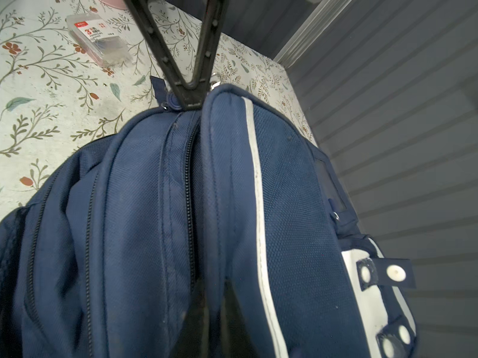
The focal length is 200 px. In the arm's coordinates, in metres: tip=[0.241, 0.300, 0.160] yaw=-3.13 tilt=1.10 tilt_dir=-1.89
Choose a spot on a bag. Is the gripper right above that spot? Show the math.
Bag: pixel (173, 249)
Where the gripper would land: (132, 296)
Gap right in the image ≈ -0.016 m (measured parallel to the ground, though from here the point appears right of the landing spot)
Gap up in the image ≈ 0.018 m
Image right, in the arm's axes = (cos(yaw), sin(yaw)) = (cos(-3.13), sin(-3.13)) = (-1.000, -0.012)
Image up, in the arm's axes = (-sin(yaw), cos(yaw)) = (0.012, -1.000)
Move = gap right × image right + gap up × image up = -0.016 × (-1.000, -0.012) + 0.018 × (0.012, -1.000) = (0.016, -0.018) m
Target = tip + move = (0.241, 0.300) + (0.016, -0.018) = (0.257, 0.282) m
Distance to move = √(0.016² + (-0.018)²) = 0.024 m
Lined up (within 0.02 m)? 0.024 ≥ 0.02, so no
